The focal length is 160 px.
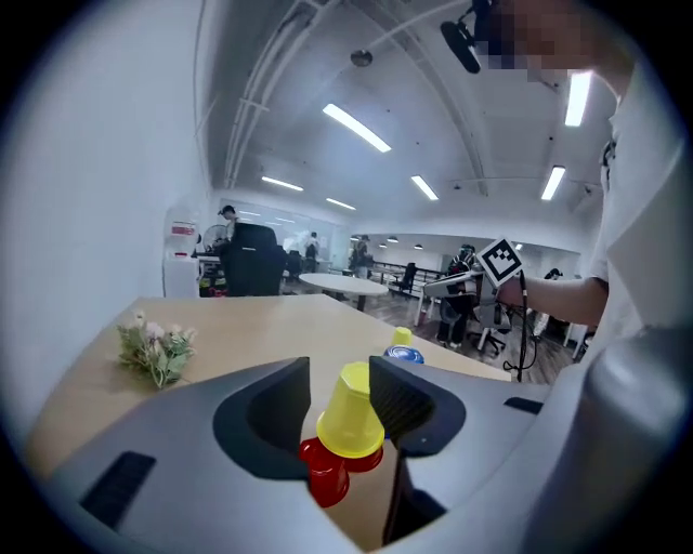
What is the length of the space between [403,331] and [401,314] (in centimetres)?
337.1

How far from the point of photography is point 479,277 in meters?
0.241

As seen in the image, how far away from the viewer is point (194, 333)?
1.027 feet

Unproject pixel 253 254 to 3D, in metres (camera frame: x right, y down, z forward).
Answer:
(-0.621, -0.154, 1.058)

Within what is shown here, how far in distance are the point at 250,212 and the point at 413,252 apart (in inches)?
224.07

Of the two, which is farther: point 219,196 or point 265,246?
point 219,196

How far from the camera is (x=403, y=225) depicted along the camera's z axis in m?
5.317

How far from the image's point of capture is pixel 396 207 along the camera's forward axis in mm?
5530

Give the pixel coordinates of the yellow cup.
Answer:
[349, 412]

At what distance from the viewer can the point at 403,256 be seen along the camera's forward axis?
5.918m

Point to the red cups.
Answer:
[326,477]

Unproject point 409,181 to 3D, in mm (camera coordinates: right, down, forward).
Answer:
(1993, -2845, 4252)

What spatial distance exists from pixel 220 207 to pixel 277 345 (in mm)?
5398

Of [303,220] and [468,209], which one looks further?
[303,220]

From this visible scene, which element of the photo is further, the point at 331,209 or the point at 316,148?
the point at 331,209

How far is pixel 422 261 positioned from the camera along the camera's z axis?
5.574m

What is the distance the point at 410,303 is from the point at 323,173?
4.906 meters

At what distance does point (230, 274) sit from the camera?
106.0cm

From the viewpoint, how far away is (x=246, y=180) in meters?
4.146
